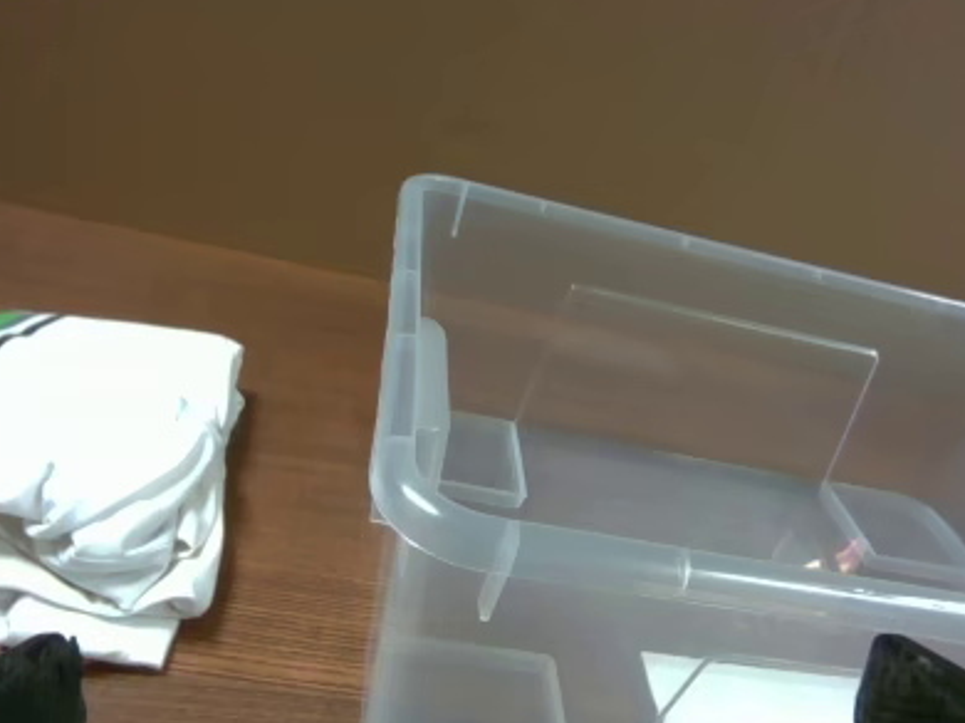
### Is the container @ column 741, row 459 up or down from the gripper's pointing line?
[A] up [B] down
[B] down

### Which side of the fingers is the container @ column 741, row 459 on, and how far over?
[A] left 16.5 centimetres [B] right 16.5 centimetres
[B] right 16.5 centimetres

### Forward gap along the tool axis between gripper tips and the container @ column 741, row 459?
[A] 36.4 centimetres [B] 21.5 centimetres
[A] 36.4 centimetres

